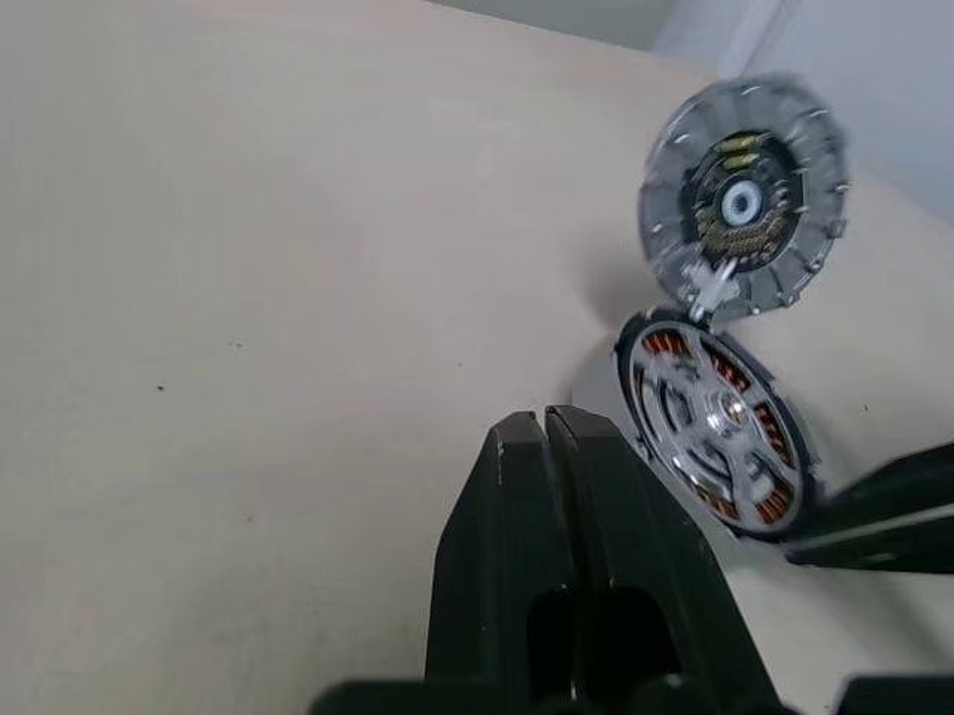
- the lid near (743, 198) depth value: 21.5 cm.
- estimated width of the lid near (743, 198): 7.2 cm.
